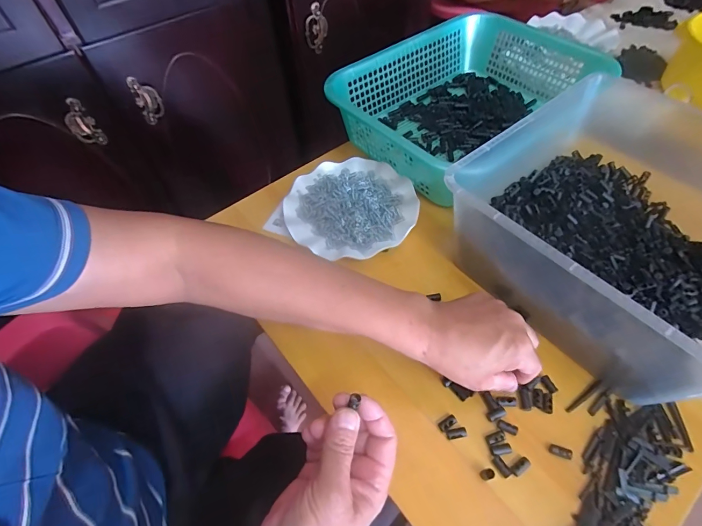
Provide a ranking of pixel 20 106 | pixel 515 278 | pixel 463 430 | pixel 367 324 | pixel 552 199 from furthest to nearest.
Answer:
pixel 20 106
pixel 552 199
pixel 515 278
pixel 463 430
pixel 367 324

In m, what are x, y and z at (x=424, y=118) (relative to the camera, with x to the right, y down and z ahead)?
(0.127, -0.250, 0.646)

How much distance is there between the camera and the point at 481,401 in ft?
1.253

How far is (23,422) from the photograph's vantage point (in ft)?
0.853

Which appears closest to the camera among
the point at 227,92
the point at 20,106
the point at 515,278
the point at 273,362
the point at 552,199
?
the point at 515,278

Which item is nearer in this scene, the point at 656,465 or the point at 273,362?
the point at 656,465

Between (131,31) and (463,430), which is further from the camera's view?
(131,31)

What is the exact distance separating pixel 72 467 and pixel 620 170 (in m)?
0.678

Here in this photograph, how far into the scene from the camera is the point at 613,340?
1.261 ft

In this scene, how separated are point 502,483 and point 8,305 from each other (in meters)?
0.409

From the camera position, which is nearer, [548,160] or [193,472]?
[193,472]

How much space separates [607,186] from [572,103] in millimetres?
118

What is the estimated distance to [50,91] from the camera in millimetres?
594

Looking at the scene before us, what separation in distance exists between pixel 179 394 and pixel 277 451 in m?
0.139

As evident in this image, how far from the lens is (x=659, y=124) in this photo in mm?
661

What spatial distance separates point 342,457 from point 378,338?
10.0 centimetres

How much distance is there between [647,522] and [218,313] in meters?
0.510

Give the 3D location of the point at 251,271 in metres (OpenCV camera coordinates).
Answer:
(-0.085, 0.007, 0.322)

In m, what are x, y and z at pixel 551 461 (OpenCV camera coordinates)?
(0.187, 0.185, 0.348)

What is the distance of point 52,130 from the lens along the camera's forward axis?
62.4cm

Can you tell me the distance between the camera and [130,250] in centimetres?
28.4

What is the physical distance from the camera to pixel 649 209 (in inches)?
19.16

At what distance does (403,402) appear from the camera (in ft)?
1.264
